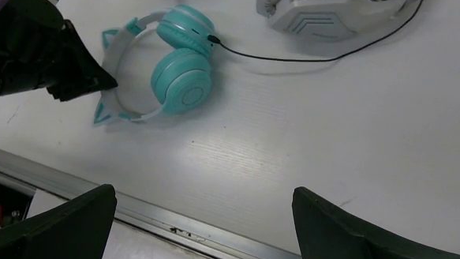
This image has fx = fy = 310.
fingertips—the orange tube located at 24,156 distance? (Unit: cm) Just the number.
Can't see any orange tube.
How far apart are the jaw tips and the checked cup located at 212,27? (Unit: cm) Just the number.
Checked cup not found.
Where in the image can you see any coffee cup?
Not in view.
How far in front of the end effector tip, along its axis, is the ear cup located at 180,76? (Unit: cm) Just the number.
24.9
